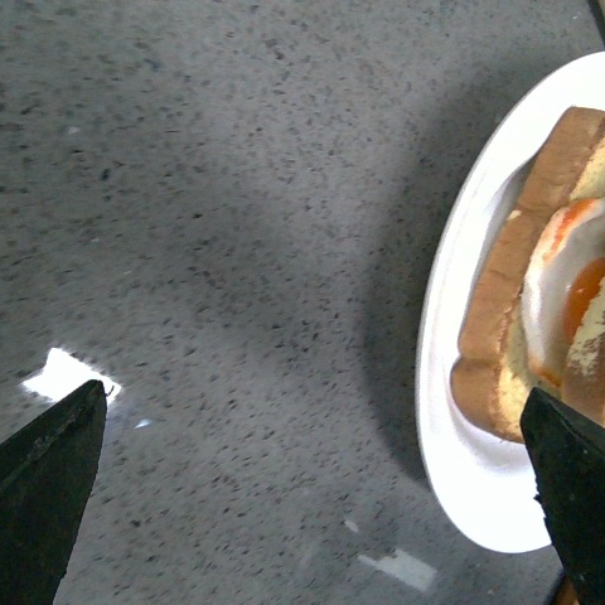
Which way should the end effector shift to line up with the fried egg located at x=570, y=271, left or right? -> Hmm, right.
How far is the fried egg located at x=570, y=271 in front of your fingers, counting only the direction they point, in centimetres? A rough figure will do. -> About 10 centimeters.
